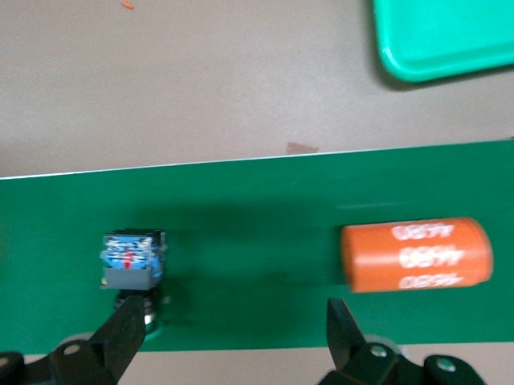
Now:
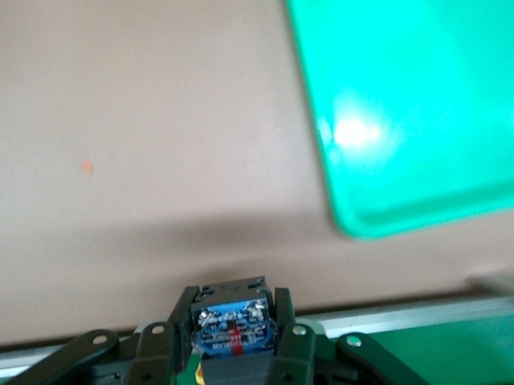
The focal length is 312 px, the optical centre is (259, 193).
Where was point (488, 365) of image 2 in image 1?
out of view
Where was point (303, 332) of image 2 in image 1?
on the gripper
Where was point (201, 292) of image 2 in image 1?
on the gripper
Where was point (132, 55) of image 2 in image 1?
out of view
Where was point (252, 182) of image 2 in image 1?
[293, 28]
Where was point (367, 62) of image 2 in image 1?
out of view
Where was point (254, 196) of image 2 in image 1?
[293, 43]
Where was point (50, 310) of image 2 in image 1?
[91, 152]
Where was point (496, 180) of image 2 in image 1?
out of view
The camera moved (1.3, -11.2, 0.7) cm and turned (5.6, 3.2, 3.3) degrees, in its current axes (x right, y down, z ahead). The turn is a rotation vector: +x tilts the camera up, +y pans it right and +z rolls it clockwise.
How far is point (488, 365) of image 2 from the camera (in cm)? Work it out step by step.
Same point in image 1: out of view, so can't triangulate
Depth ≈ 21.7 cm
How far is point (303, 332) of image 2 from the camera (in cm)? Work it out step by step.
Same point in image 1: it moves with the camera, so can't triangulate
Depth ≈ 11.4 cm
